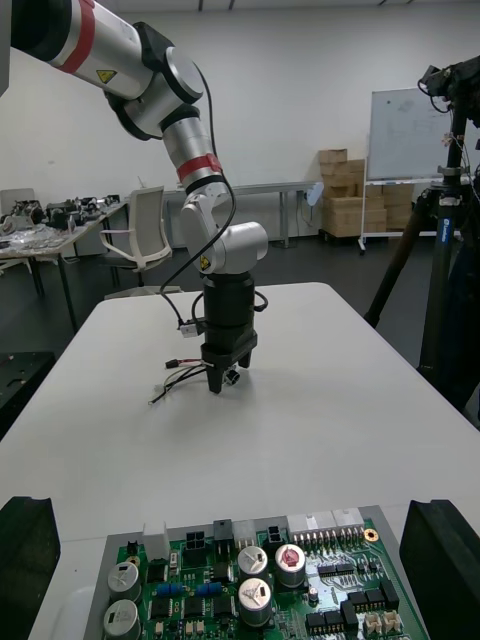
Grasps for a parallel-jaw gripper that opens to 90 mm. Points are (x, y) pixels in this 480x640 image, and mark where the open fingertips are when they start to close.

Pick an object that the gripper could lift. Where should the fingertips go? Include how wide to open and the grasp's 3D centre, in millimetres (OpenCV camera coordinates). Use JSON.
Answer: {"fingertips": [[131, 548], [185, 542]], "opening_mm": 35, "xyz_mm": [-49, 144, 250]}

